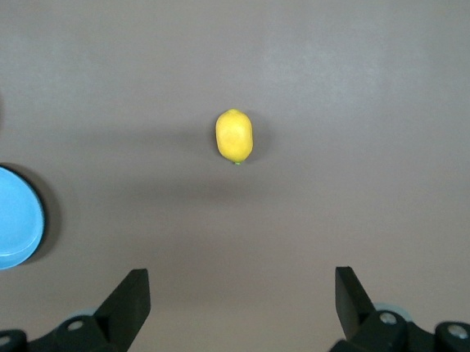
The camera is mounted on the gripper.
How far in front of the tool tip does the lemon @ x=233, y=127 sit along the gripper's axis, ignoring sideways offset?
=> Estimated 34.8 cm.
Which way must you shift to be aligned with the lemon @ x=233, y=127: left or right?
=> Left, judging by the image.
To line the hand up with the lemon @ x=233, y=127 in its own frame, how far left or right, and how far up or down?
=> The gripper should go 3.4 cm to the left and 6.7 cm up.
